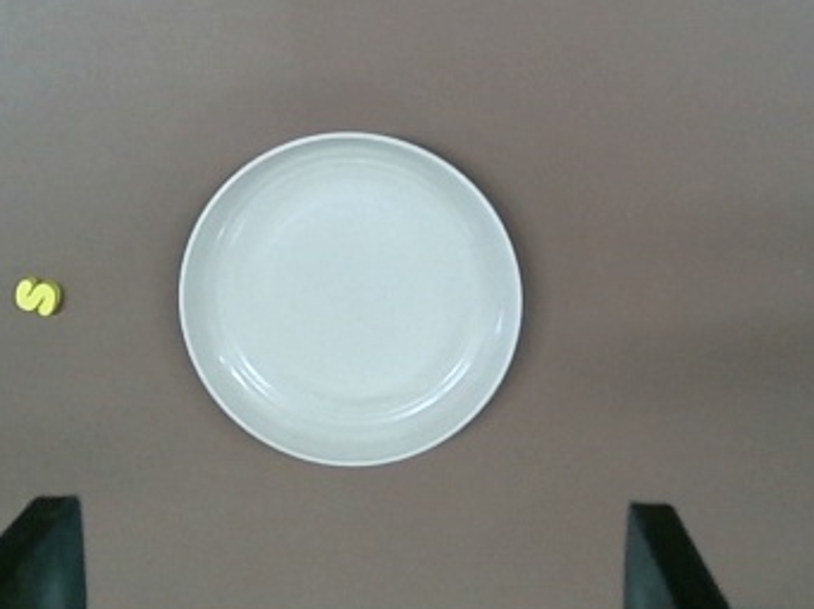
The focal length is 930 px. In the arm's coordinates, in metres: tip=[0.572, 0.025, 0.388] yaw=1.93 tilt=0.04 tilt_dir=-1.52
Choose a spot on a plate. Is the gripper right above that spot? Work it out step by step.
Plate: at (352, 290)
Where the gripper would land: (426, 221)
Offset right in the image: about -0.045 m
Offset up in the image: about -0.042 m
Image right, in the arm's axes = (cos(yaw), sin(yaw)) = (cos(1.93), sin(1.93)) = (-0.352, 0.936)
Image up, in the arm's axes = (-sin(yaw), cos(yaw)) = (-0.936, -0.352)
Move = offset right * image right + offset up * image up = -0.045 * (-0.352, 0.936) + (-0.042) * (-0.936, -0.352) = (0.055, -0.027) m
Target = tip + move = (0.572, 0.025) + (0.055, -0.027) = (0.627, -0.002) m
Length of the move = sqrt(0.055^2 + (-0.027)^2) = 0.061 m
Lined up (within 0.02 m)? 0.061 >= 0.02, so no
